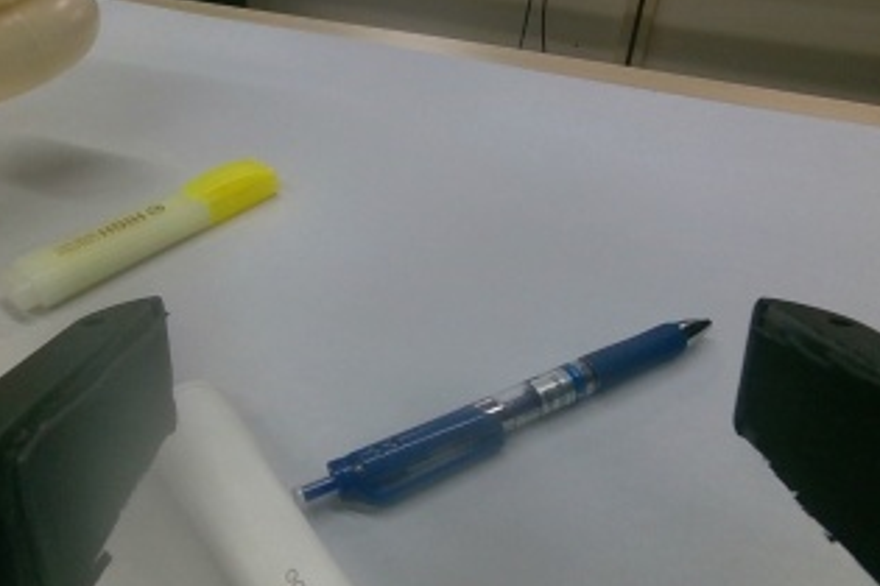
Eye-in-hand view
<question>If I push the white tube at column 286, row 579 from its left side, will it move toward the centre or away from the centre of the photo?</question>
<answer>toward the centre</answer>
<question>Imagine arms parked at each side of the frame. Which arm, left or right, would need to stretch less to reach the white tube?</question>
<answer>left</answer>
